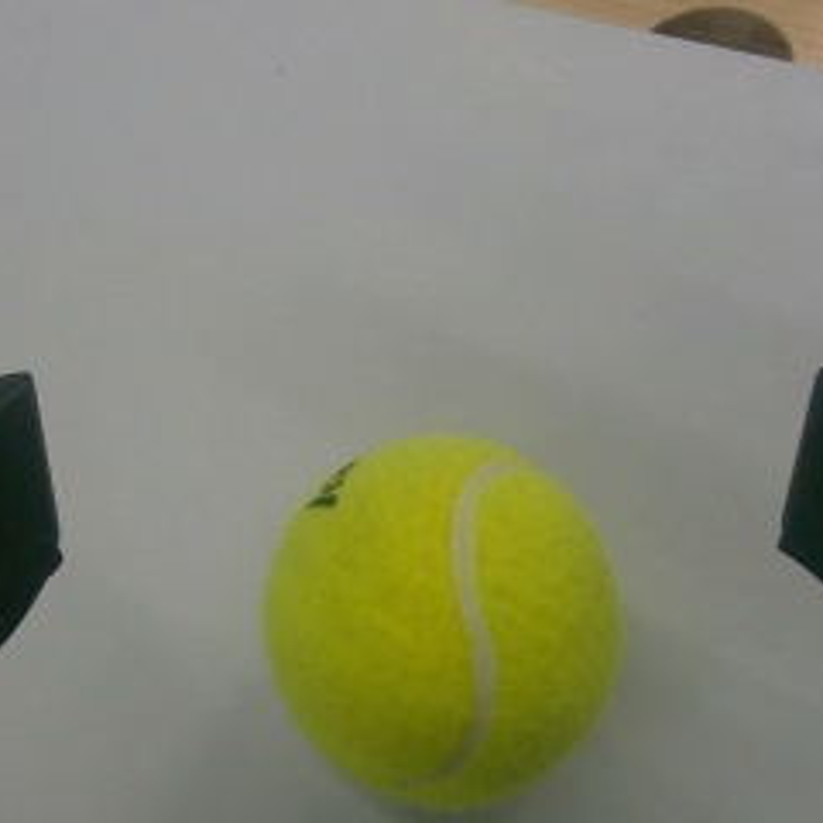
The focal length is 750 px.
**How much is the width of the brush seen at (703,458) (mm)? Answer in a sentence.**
I can't tell, because I don't see any brush.

**What's the depth to the tennis ball seen at (444,618) (mm)? Answer in a sentence.**
I'd estimate 111 mm.

